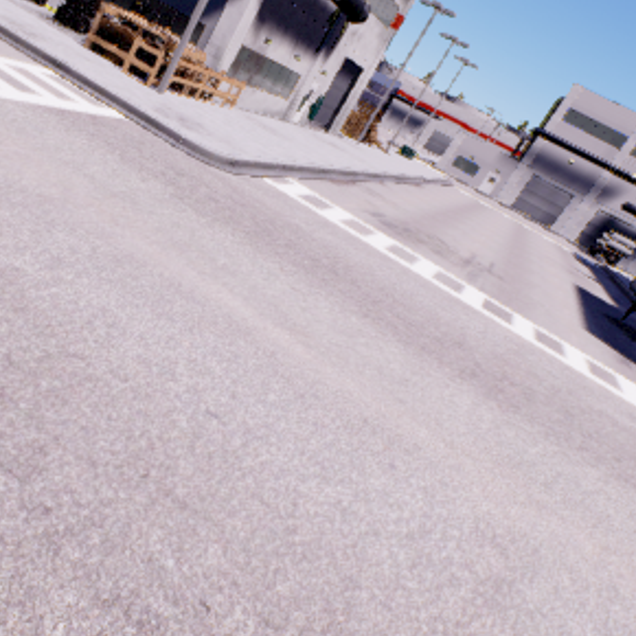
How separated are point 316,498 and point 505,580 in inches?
76.6

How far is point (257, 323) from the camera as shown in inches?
359

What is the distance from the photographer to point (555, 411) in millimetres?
13462

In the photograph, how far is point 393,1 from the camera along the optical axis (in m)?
44.7

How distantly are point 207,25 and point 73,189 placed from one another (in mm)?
21009

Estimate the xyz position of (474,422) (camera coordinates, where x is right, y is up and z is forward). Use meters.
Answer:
(2.02, -1.41, 10.42)

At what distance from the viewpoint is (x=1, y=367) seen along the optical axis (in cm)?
510

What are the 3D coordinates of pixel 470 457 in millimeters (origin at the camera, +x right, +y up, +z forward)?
(1711, -1654, 9130)

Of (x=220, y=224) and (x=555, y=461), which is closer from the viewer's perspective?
(x=555, y=461)

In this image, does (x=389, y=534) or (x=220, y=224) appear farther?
(x=220, y=224)

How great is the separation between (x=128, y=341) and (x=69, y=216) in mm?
2946

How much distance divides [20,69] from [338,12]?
2502 cm

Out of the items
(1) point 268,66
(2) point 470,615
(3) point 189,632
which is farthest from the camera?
(1) point 268,66

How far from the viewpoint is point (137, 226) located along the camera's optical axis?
32.4 feet

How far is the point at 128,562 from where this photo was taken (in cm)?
421

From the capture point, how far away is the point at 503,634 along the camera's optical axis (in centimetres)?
606

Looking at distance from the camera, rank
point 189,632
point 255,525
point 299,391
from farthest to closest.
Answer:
point 299,391 → point 255,525 → point 189,632

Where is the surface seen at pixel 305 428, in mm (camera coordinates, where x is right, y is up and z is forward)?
(-183, -1102, 7246)

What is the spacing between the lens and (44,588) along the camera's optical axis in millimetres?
3664

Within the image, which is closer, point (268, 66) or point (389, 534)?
point (389, 534)

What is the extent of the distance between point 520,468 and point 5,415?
277 inches

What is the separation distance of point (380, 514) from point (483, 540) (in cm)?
130

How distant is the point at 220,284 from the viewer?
9.68 meters
